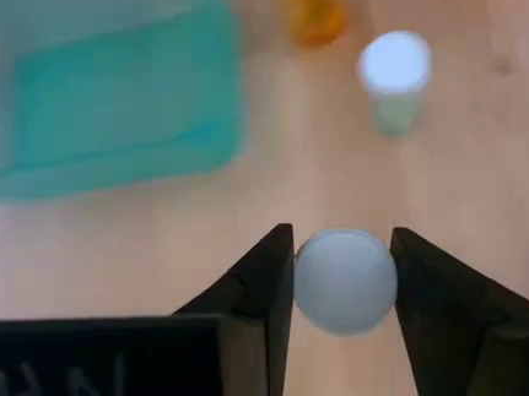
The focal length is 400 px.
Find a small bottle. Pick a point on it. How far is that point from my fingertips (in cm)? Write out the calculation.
Where the fingertips would meet: pixel (349, 249), depth ≈ 11.0 cm
Small bottle: pixel (344, 280), depth ≈ 9.9 cm
Ahead = object depth - fingertip depth = 9.9 - 11.0 = -1.1 cm
Right of the fingertips ≈ -0.2 cm
Down from the fingertips ≈ 0.6 cm
Straight-line distance = √(ahead² + right² + down²) = √((-1.1)² + (-0.2)² + 0.6²) = 1.3 cm
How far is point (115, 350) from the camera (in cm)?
3.4
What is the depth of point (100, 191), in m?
0.250
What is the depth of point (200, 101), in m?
0.248
